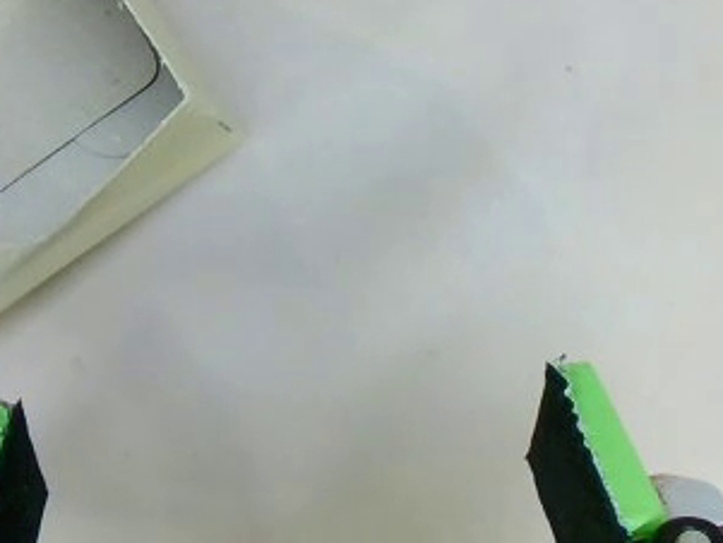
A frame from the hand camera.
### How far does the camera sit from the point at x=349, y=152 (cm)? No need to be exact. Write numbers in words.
Twenty-four centimetres.

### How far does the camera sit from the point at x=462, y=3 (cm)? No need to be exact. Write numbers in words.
Twenty-four centimetres.

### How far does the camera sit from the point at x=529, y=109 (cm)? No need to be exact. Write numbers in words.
Twenty-four centimetres.

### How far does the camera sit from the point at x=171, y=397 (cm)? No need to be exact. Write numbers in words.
Twenty-four centimetres.

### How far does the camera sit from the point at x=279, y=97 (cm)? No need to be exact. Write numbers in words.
Twenty-four centimetres.

